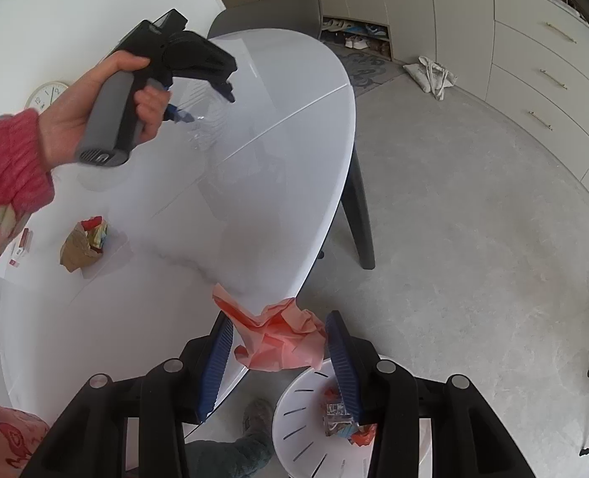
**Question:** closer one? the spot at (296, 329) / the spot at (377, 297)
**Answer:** spot at (296, 329)

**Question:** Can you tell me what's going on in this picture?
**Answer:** A black gripper holds a crumpled piece of pinkish-red paper above a white bin beside a glossy white table, while a hand holds a dark grey device over the table.

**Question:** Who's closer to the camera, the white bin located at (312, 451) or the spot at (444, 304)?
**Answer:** white bin located at (312, 451)

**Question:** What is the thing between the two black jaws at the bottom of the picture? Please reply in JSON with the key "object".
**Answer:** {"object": "crumpled pinkish-red paper"}

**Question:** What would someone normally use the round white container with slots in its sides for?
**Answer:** It is normally used for collecting rubbish.

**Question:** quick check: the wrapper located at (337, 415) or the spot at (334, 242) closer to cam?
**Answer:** wrapper located at (337, 415)

